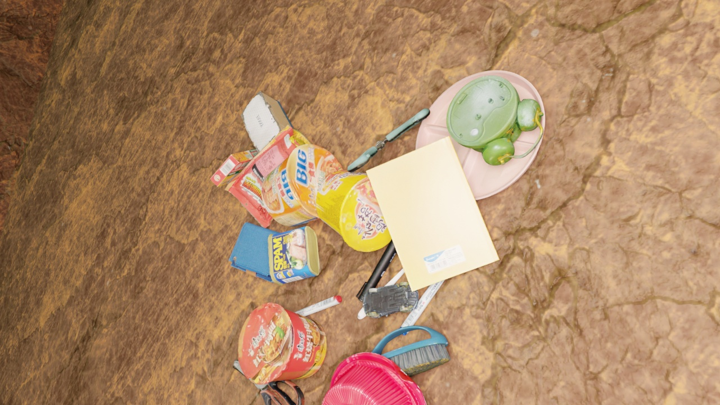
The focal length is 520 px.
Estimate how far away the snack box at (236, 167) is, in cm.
116.0
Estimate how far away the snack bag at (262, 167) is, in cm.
111.5
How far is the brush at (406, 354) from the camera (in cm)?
79.9
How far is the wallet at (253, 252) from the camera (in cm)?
110.3
